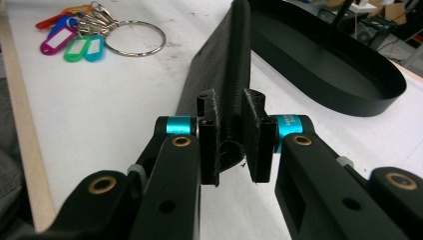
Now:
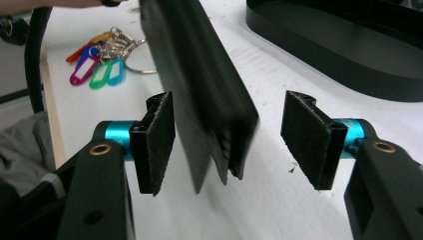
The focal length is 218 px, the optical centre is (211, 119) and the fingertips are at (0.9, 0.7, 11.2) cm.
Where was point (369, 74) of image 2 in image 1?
[327, 88]
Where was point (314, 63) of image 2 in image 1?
[284, 72]
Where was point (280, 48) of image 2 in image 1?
[257, 54]
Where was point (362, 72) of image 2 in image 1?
[322, 86]
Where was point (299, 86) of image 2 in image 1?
[271, 90]
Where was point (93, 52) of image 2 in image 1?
[71, 23]
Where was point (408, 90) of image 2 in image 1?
[352, 105]
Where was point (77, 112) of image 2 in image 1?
[49, 83]
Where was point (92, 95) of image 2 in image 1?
[67, 68]
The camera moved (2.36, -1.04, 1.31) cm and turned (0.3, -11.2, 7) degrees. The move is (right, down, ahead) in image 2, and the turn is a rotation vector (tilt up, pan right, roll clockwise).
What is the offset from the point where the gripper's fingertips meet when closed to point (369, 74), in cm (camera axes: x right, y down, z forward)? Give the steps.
In image 1: (327, 88)
Lens distortion: small
Without the rotation = (327, 88) rotated by (-0.3, 11.2, -7) degrees = (383, 66)
Disparity in x = 383 - 369 = 14 px
Pixels from centre = 383 - 211 = 172 px
Depth = (focal length · move right - pixels from centre · move ahead) / disparity = (218 · 2.36 - 172 · 1.31) / 14 = (514.48 - 225.32) / 14 = 289.16 / 14 = 20.7 cm
Right of the camera ≈ 15.3 cm
Down from the camera ≈ -4.3 cm
Offset = (right, down, depth) - fingertips = (15.3, -4.3, 20.7) - (0.9, 0.7, 11.2) = (14.4, -5.0, 9.5) cm
Would closing now pinch that exact spot? no
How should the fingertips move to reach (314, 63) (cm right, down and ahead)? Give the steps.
In image 1: (284, 72)
Lens distortion: small
Without the rotation = (284, 72) rotated by (-0.3, 11.2, -7) degrees = (328, 57)
Disparity in x = 328 - 314 = 14 px
Pixels from centre = 328 - 211 = 117 px
Depth = (focal length · move right - pixels from centre · move ahead) / disparity = (218 · 2.36 - 117 · 1.31) / 14 = (514.48 - 153.27) / 14 = 361.21 / 14 = 25.8 cm
Right of the camera = (x - centre x) · depth / focal length = (314 - 211) · 25.8 / 218 = 12.2 cm
Down from the camera = (y - centre y) · depth / focal length = (63 - 119) · 25.8 / 218 = -6.6 cm
Offset = (right, down, depth) - fingertips = (12.2, -6.6, 25.8) - (0.9, 0.7, 11.2) = (11.3, -7.3, 14.6) cm
Would closing now pinch that exact spot? no
